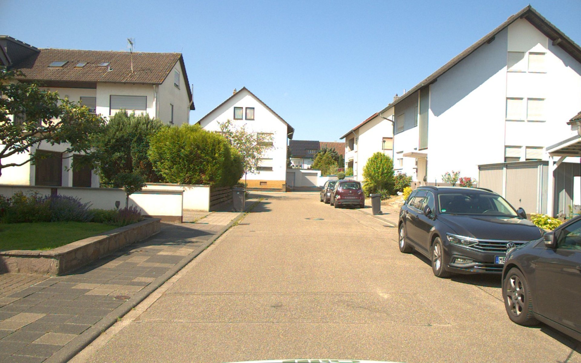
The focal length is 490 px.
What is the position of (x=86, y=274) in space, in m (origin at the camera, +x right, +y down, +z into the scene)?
(-3.22, 1.40, 7.53)

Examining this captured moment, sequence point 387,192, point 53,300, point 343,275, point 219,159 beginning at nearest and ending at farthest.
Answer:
point 53,300 → point 343,275 → point 219,159 → point 387,192

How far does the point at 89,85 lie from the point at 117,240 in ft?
87.0

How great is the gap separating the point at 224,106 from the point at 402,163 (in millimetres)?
25528

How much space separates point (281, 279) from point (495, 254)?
10.7 ft

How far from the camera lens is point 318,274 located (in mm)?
7990

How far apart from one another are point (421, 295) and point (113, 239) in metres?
5.86

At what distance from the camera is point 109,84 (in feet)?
105

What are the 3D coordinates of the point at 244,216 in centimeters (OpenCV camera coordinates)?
(-214, 153, 2085)

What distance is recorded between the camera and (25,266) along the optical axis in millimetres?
7189

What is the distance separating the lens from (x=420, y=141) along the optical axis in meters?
31.9

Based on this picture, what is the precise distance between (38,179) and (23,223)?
220 inches

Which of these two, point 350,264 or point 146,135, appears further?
point 146,135

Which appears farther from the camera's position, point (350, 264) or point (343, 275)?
point (350, 264)

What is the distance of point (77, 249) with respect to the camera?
305 inches

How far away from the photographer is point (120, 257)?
9.10 meters

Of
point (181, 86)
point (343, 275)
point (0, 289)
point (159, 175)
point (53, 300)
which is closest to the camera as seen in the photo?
point (53, 300)

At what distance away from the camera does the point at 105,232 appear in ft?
34.4

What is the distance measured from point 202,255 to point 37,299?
4.18 m

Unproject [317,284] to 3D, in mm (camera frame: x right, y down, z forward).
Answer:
(335, 1486, 7219)

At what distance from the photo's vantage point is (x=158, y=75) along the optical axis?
33588mm

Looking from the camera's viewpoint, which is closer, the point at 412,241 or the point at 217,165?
the point at 412,241

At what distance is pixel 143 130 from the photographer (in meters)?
22.7
